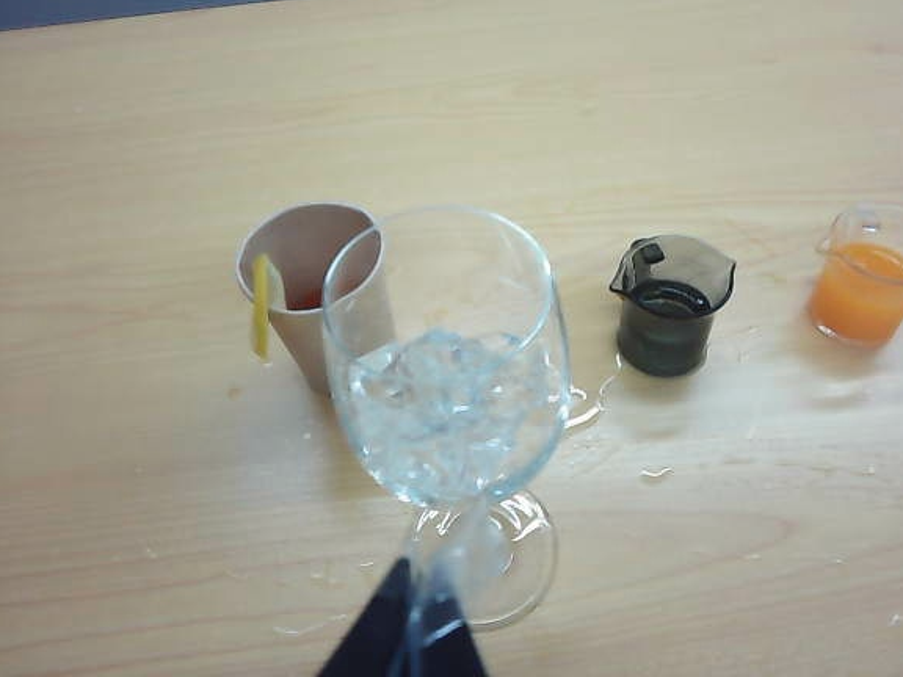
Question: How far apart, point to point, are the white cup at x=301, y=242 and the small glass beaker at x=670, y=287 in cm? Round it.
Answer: 21 cm

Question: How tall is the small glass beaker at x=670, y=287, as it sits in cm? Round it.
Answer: 6 cm

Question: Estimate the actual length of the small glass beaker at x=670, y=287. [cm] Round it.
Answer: 8 cm

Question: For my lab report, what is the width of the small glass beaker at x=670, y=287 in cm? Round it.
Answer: 5 cm

